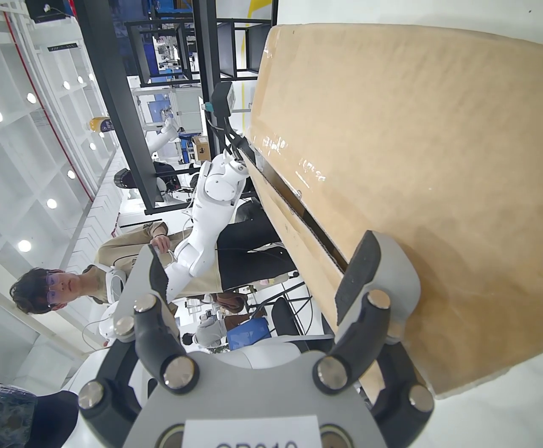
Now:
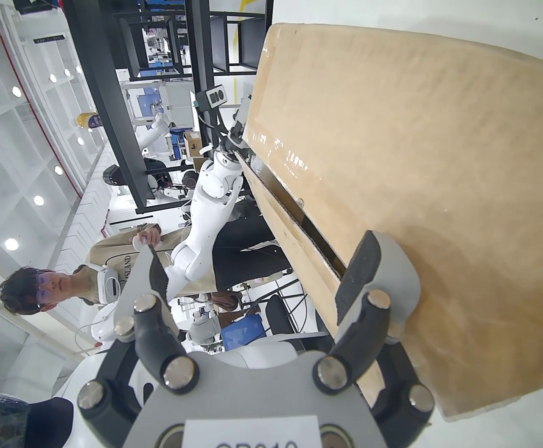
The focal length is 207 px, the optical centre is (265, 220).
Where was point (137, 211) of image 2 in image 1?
[146, 212]
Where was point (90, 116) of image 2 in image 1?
[102, 120]
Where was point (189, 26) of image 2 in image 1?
[198, 32]
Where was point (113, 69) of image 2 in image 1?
[124, 76]
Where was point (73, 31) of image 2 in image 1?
[86, 39]
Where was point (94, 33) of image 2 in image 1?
[106, 41]
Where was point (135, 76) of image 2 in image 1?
[146, 82]
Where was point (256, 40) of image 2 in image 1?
[262, 46]
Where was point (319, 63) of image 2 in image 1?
[315, 61]
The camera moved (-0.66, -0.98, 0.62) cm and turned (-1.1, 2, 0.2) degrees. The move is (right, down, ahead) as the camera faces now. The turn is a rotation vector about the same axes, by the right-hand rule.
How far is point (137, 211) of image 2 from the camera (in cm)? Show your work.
Match in image 1: (146, 212)
Lens distortion: small
Without the rotation = (146, 212) rotated by (1.1, -2, -0.2) degrees = (136, 208)
Parallax in y = 208 - 211 = -3 px, too small to triangulate
Estimated depth ≈ 81.2 cm
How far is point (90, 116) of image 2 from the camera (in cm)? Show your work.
Match in image 1: (102, 120)
Lens distortion: too large to triangulate
Estimated depth ≈ 76.0 cm
